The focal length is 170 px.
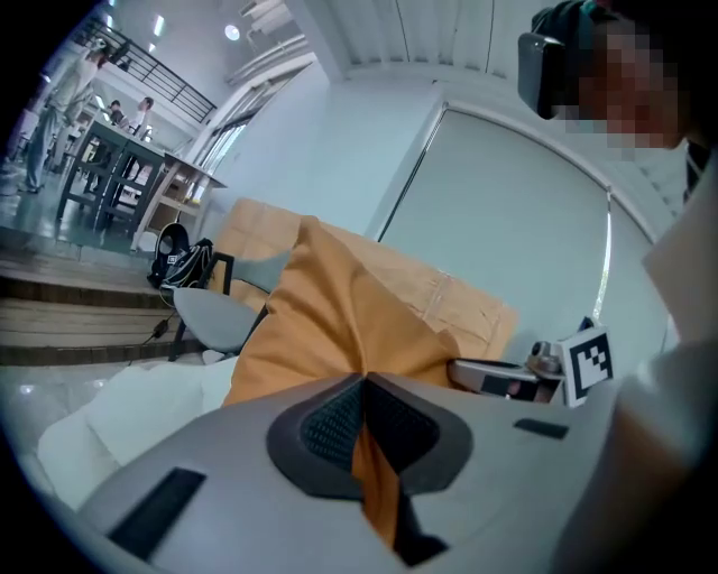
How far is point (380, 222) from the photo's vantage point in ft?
3.294

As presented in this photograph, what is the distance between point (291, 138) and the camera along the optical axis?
117.2 centimetres

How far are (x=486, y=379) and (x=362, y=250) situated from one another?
742 mm

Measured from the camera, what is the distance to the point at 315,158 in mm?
1041

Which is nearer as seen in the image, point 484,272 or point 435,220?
point 484,272

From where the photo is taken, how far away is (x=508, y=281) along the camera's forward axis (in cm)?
83.0

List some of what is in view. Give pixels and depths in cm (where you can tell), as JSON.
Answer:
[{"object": "cushion", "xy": [338, 324]}, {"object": "grey chair", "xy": [218, 320], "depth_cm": 52.2}]

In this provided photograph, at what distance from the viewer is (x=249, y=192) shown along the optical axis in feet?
3.978

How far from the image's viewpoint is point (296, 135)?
1.157 metres

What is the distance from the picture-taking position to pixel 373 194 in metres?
0.880

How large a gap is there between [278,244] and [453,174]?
1.273m

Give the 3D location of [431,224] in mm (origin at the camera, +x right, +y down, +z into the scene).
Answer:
(455, -397, 995)

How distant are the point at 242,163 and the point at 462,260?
2254 millimetres

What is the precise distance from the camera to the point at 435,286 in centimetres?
71.6

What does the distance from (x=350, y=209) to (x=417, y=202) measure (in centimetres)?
47.5

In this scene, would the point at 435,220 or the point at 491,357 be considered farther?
the point at 435,220

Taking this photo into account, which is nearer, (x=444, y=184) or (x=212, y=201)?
(x=444, y=184)

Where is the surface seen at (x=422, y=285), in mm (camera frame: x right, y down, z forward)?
(280, -7, 732)
